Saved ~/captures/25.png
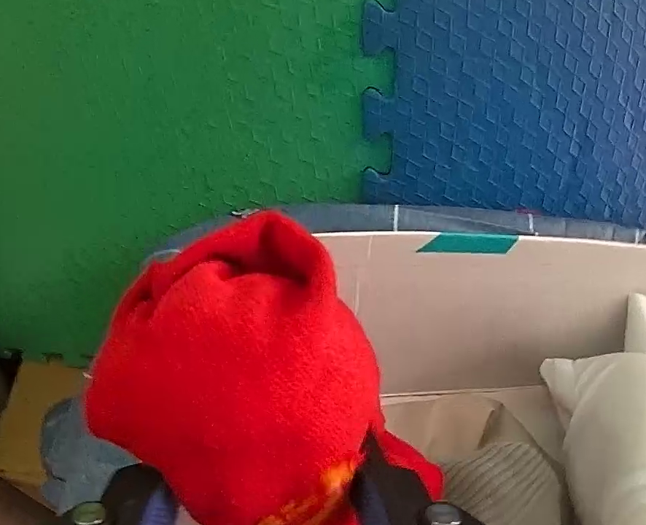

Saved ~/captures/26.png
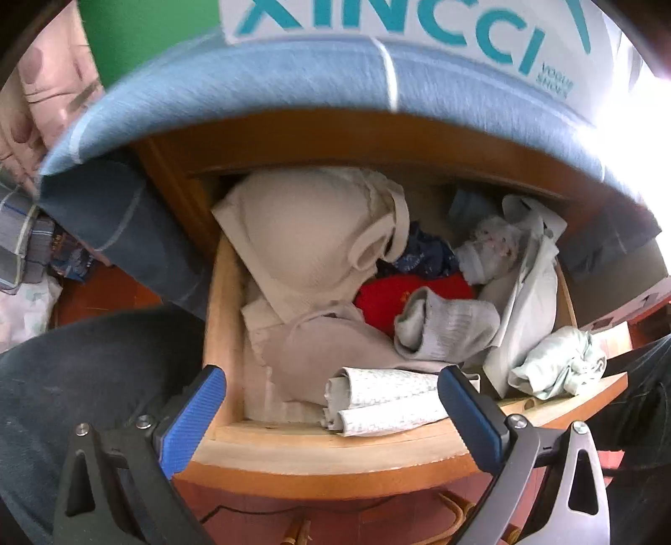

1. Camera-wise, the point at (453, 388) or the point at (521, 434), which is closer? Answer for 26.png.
point at (521, 434)
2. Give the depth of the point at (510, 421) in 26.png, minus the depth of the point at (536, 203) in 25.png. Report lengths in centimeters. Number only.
-33.0
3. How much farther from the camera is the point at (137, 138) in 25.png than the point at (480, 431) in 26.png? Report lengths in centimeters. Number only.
28.6
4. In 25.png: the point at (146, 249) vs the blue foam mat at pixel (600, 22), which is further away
point at (146, 249)
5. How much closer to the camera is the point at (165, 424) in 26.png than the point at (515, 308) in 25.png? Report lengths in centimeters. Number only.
13.4
